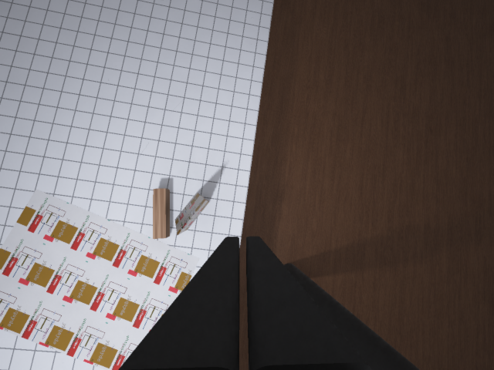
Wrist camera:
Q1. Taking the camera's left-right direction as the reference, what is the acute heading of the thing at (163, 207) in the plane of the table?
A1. approximately 87 deg

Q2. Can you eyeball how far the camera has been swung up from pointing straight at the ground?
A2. approximately 9 deg

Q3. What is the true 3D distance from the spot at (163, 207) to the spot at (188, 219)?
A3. approximately 0.07 meters

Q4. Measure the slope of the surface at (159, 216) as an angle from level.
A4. approximately 0 deg

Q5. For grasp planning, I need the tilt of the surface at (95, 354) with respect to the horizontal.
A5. approximately 0 deg

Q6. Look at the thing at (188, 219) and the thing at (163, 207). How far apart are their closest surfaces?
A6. approximately 0.01 meters

